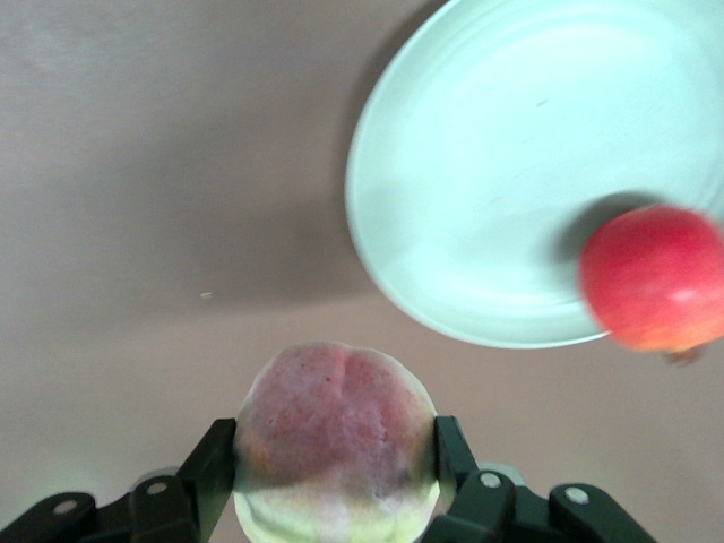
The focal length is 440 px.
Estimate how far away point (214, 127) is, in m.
0.249
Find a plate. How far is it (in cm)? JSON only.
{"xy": [524, 121], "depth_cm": 23.3}
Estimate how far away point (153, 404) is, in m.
0.413
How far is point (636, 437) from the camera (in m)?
0.397
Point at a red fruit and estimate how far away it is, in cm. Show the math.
Location: (652, 265)
Endpoints: (651, 206), (651, 350)
Size in pixels = 350 - 206 = 144 px
Real size: about 7.7 cm
Distance from the camera = focal length * real size / size in pixels = 440 * 7.7 / 144 = 23.5 cm
